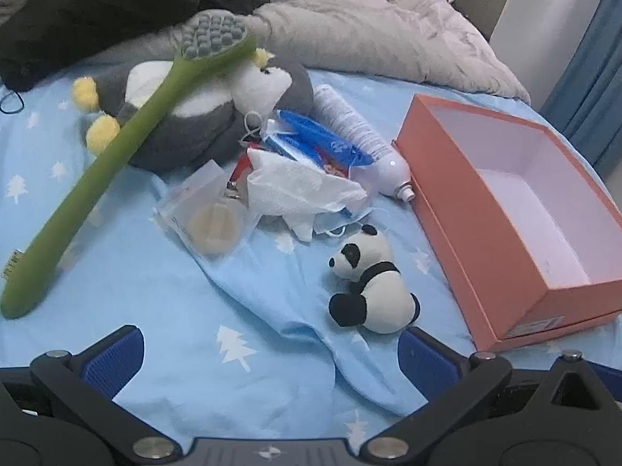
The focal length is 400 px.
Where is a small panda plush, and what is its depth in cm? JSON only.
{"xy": [380, 303], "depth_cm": 34.8}
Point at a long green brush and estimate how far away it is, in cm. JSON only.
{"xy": [215, 38], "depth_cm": 42.9}
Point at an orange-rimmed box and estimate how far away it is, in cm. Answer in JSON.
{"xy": [477, 210], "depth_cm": 39.1}
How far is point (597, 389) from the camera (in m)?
0.065
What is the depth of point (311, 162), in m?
0.456
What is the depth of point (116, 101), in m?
0.444
